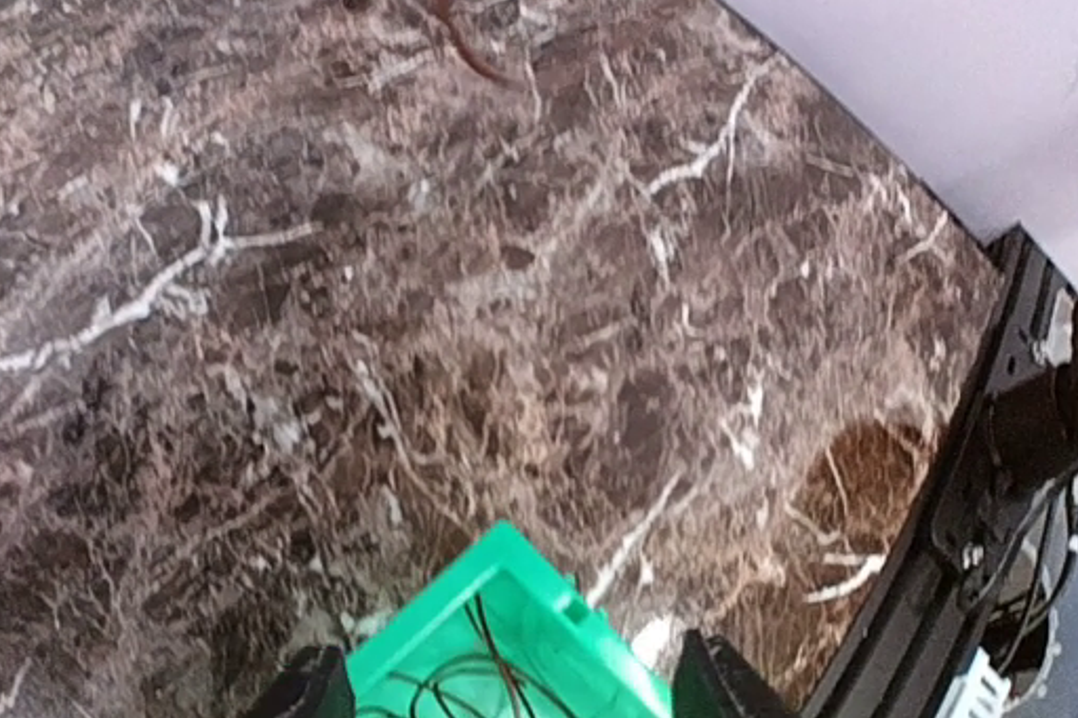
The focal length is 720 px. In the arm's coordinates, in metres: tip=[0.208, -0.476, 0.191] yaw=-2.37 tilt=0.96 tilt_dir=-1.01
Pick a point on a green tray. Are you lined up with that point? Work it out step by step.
Green tray: at (561, 714)
Going straight down, the gripper lands at: (411, 672)
Error right in the picture ≈ 0.068 m
Error up in the picture ≈ -0.019 m
Picture right, in the arm's axes = (cos(yaw), sin(yaw)) = (cos(-2.37), sin(-2.37)) = (-0.717, -0.697)
Picture up, in the arm's axes = (-sin(yaw), cos(yaw)) = (0.697, -0.717)
Move = error right * picture right + error up * picture up = 0.068 * (-0.717, -0.697) + (-0.019) * (0.697, -0.717) = (-0.062, -0.034) m
Target = tip + move = (0.208, -0.476) + (-0.062, -0.034) = (0.146, -0.510) m
Distance to move = sqrt((-0.062)^2 + (-0.034)^2) = 0.071 m
Lined up (within 0.02 m)? 0.071 >= 0.02, so no
